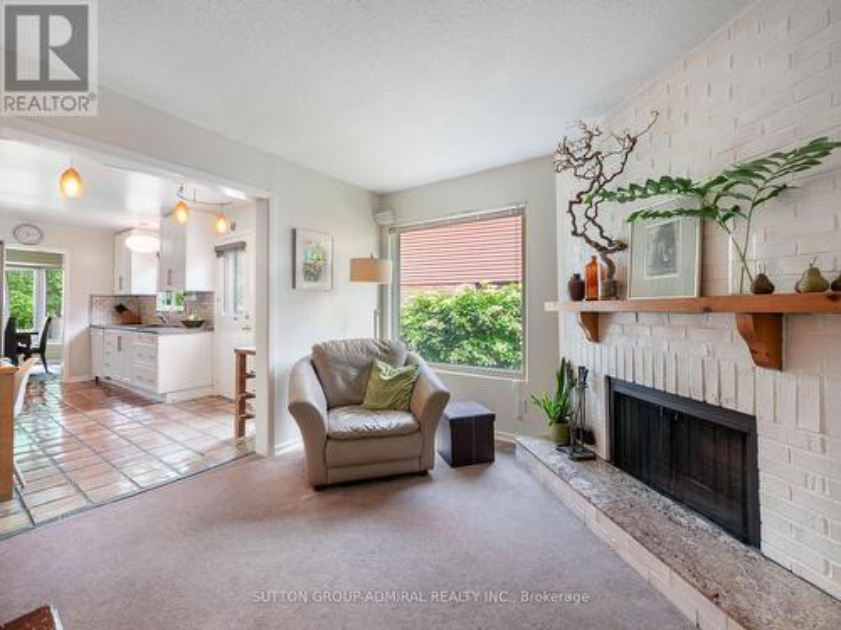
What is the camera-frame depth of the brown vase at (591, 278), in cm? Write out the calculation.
Opposite edges: (592, 255), (592, 300)
Real size across the view ≈ 29.7 cm
Size in pixels = 300 - 255 = 45 px
Focal length ≈ 390 px
Distance = focal length * real size / size in pixels = 390 * 29.7 / 45 = 257.4 cm
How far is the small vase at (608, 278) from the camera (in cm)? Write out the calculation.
Opposite edges: (604, 251), (607, 300)
Real size across the view ≈ 30.4 cm
Size in pixels = sqrt((607 - 604)^2 + (300 - 251)^2) = 49 px
Distance = focal length * real size / size in pixels = 390 * 30.4 / 49 = 242.0 cm
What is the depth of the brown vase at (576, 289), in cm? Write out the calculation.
Opposite edges: (576, 273), (576, 301)
Real size across the view ≈ 19.1 cm
Size in pixels = 301 - 273 = 28 px
Distance = focal length * real size / size in pixels = 390 * 19.1 / 28 = 266.0 cm
